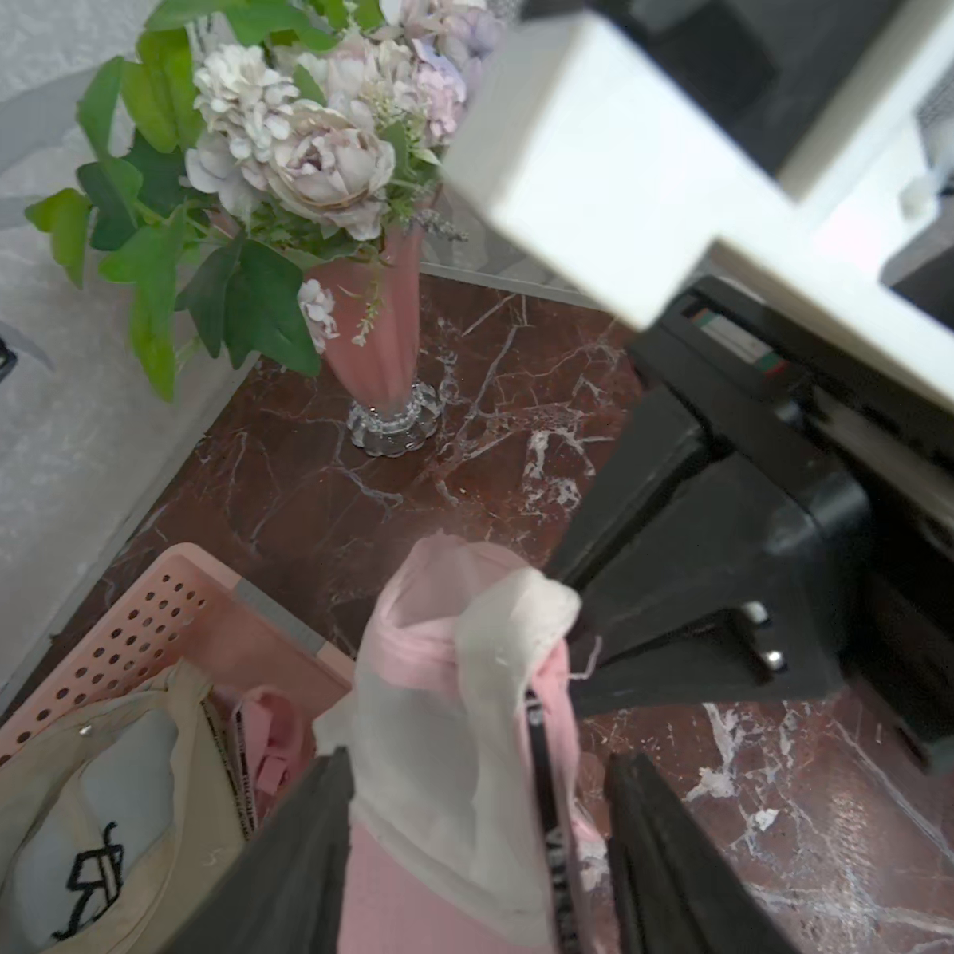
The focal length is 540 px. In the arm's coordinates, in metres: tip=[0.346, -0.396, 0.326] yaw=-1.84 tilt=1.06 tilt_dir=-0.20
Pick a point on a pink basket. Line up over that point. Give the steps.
Pink basket: pixel (180, 616)
Spot straight below the gripper: (532, 837)
Error right in the image ≈ -0.265 m
Error up in the image ≈ 0.138 m
Image right, in the arm's axes = (cos(yaw), sin(yaw)) = (cos(-1.84), sin(-1.84)) = (-0.266, -0.964)
Image up, in the arm's axes = (-sin(yaw), cos(yaw)) = (0.964, -0.266)
Move = error right * image right + error up * image up = -0.265 * (-0.266, -0.964) + 0.138 * (0.964, -0.266) = (0.204, 0.219) m
New position = tip + move = (0.346, -0.396) + (0.204, 0.219) = (0.550, -0.177) m
Distance to move = sqrt(0.204^2 + 0.219^2) = 0.299 m
Already lined up (within 0.02 m)? 0.299 >= 0.02, so no
